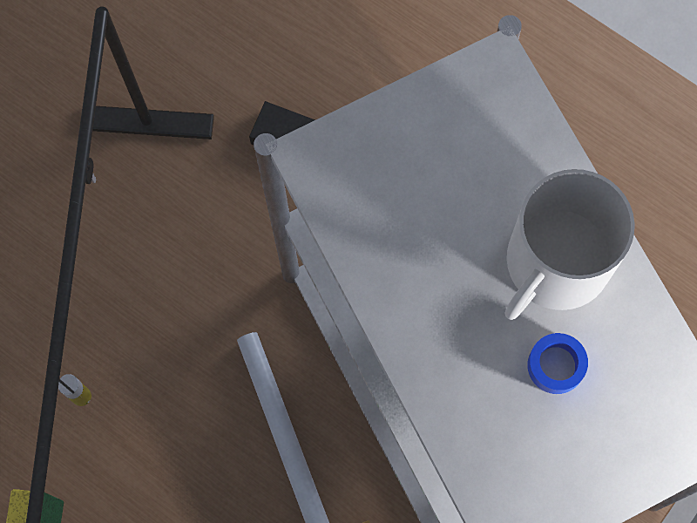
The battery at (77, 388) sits 5 feet from the camera.
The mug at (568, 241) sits 4 feet from the camera.
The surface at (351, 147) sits 4 feet from the camera.
